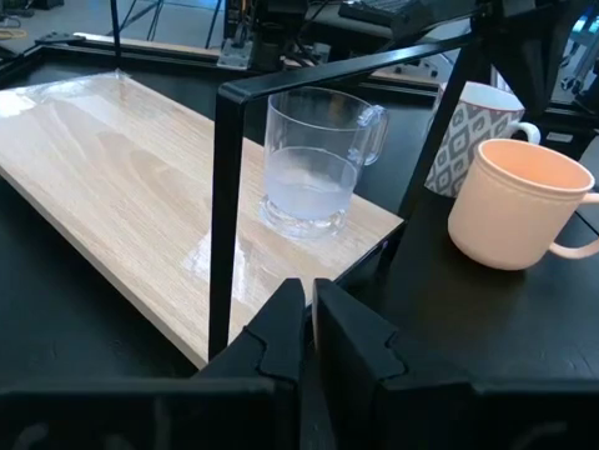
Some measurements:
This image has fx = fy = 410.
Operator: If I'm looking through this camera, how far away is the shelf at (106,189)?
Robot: Approximately 30.0 cm
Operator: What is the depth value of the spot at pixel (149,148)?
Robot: Approximately 35.6 cm
